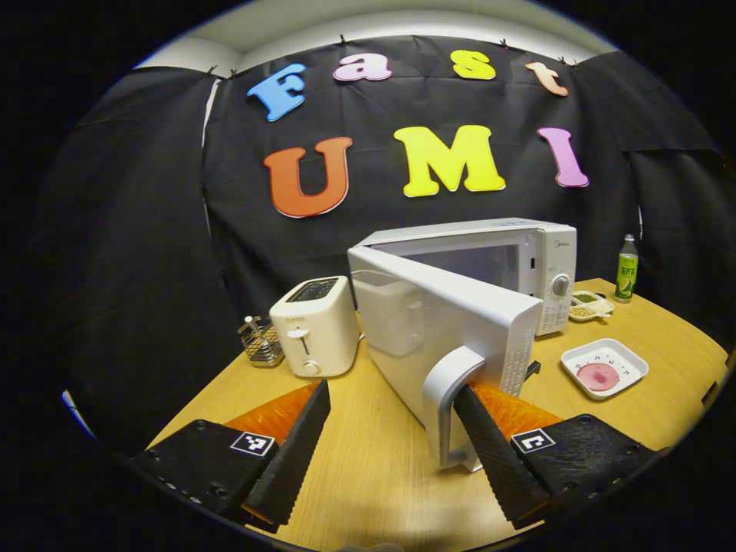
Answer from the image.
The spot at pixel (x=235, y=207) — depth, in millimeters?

Looks like 736 millimeters.

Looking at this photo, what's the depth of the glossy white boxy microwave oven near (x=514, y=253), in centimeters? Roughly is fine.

That's 37 centimeters.

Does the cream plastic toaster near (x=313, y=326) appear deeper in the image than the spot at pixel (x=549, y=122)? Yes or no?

no

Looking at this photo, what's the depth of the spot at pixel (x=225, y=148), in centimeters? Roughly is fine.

Approximately 69 centimeters.

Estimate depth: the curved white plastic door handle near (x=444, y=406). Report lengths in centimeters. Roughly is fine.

The curved white plastic door handle near (x=444, y=406) sits about 12 centimeters away.

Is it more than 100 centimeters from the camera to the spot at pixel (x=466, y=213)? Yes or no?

no

